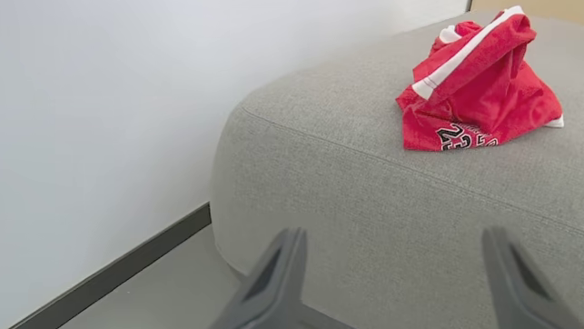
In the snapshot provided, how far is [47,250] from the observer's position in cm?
65.6

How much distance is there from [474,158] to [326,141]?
0.156 metres

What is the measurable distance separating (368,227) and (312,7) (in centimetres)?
62.2

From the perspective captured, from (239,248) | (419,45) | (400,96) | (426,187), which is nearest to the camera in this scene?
(426,187)

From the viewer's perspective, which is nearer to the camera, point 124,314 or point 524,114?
point 524,114

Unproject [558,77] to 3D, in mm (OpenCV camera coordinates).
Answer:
(378, -128, 578)

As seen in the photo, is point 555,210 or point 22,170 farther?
point 22,170

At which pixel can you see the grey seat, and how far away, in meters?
(458, 217), 0.396 meters

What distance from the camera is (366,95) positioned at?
0.515 meters

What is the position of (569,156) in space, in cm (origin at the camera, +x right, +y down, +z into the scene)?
(27.2, -0.9, 39.5)

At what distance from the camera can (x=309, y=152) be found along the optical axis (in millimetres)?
486

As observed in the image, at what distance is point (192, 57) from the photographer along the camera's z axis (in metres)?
0.743

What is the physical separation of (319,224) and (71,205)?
360mm

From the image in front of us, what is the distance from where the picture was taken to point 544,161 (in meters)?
0.394

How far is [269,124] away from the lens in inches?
20.54

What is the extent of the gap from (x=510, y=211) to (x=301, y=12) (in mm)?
666

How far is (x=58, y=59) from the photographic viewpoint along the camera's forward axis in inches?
23.05

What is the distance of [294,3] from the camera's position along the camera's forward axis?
890mm
